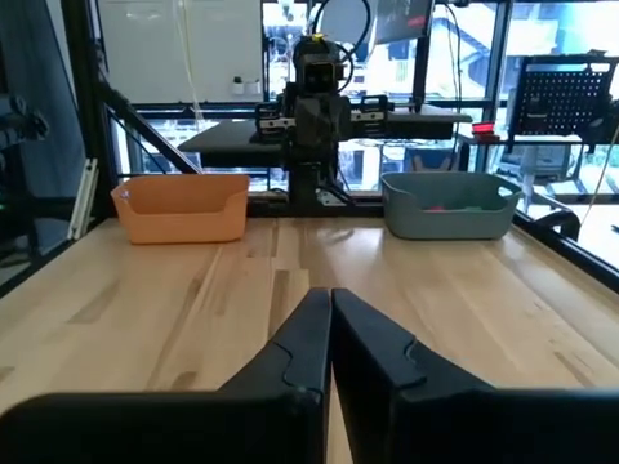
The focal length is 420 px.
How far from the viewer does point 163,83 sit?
301.1cm

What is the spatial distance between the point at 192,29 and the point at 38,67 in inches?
41.72

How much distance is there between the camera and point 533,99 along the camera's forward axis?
213.7cm

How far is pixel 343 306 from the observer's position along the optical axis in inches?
3.69

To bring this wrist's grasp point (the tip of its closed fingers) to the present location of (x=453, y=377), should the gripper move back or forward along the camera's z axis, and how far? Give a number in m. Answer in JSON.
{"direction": "back", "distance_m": 0.047}

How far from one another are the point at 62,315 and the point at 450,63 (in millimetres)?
3479

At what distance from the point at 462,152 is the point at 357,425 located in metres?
2.684

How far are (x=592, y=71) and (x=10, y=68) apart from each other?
9.391 ft

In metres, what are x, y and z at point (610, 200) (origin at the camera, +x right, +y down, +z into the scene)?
(2.494, -0.261, 3.549)

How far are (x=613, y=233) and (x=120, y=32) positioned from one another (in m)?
3.732

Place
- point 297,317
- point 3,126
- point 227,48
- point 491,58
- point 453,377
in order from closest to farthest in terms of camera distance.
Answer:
point 453,377
point 297,317
point 3,126
point 227,48
point 491,58

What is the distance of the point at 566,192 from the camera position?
3.396m

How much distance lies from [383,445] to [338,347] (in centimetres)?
2.7

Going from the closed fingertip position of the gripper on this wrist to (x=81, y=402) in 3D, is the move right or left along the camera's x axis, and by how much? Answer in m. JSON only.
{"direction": "left", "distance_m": 0.026}

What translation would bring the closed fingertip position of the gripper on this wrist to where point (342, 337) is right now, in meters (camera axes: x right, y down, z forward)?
(0.000, 0.003, -0.024)

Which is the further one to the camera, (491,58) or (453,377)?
(491,58)

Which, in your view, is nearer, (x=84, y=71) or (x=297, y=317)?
(x=297, y=317)

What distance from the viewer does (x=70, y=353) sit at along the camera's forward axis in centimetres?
37.8

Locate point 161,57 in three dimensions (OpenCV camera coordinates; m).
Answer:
(-1.051, -1.242, 2.940)

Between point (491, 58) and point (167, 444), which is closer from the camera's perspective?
point (167, 444)

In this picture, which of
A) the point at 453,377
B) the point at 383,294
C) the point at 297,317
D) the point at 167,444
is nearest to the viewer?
the point at 167,444

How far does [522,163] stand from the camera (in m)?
3.141

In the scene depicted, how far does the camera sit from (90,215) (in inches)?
28.43

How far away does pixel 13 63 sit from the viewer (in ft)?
6.770

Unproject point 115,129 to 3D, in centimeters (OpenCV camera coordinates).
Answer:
(-33.7, -17.8, 71.4)

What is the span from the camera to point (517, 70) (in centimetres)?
211.2

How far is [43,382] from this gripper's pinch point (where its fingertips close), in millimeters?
345
